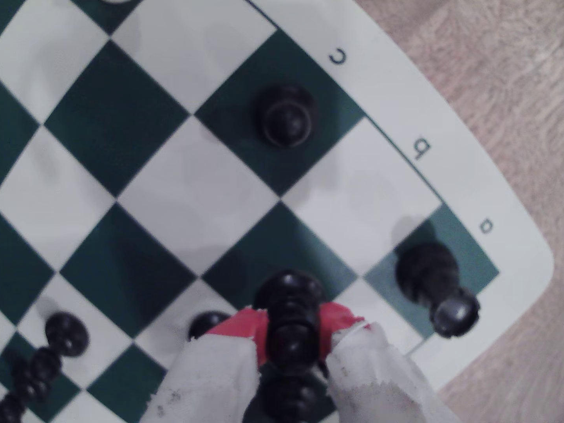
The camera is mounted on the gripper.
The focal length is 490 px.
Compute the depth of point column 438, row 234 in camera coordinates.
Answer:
15.3 centimeters.
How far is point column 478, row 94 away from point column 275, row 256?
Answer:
8.5 centimeters.
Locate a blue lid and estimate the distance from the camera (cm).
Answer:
I can't answer that: there isn't a blue lid in the photo.
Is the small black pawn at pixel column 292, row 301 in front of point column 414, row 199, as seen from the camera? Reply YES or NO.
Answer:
YES.
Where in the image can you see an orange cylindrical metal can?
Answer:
I don't see an orange cylindrical metal can.
